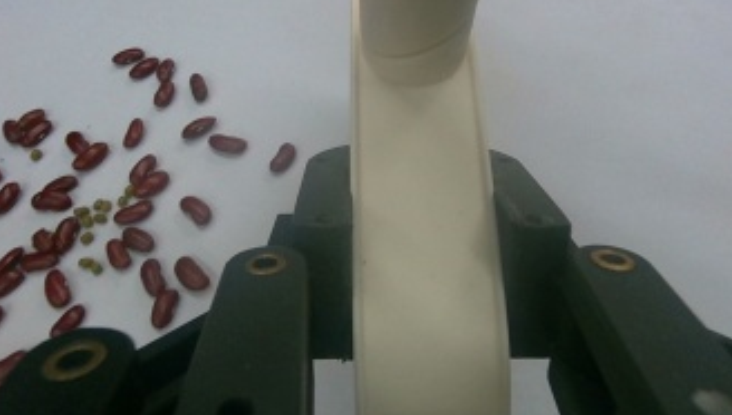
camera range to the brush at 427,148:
0.090 metres.
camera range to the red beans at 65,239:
0.198 metres.
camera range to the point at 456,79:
0.096 metres.
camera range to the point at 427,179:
0.088 metres.
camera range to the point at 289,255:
0.077 metres.
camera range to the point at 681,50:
0.231 metres.
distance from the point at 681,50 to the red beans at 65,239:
0.292 metres.
